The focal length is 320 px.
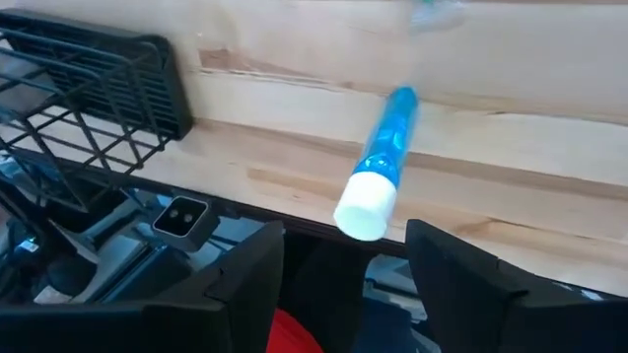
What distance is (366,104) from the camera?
7.71 inches

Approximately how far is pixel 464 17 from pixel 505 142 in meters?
0.074

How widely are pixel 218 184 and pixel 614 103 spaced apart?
11.53 inches

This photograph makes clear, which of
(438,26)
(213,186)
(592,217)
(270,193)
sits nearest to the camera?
(438,26)

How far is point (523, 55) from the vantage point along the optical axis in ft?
0.482

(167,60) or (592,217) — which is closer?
(592,217)

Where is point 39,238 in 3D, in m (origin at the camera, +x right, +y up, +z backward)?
(-0.518, -0.116, -0.605)

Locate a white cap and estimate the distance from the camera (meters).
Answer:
(366, 205), 0.110 meters

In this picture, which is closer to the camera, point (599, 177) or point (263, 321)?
point (263, 321)

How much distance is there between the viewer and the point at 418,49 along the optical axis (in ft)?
0.536

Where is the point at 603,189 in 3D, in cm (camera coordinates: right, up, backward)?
(16.3, -0.8, -17.4)

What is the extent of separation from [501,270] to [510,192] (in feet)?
0.508

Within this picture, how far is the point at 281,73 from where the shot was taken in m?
0.204

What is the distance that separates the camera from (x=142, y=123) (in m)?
0.268

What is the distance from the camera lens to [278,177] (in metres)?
0.274

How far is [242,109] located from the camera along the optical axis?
9.35 inches

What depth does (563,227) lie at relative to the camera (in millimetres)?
199

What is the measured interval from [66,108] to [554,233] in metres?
0.423
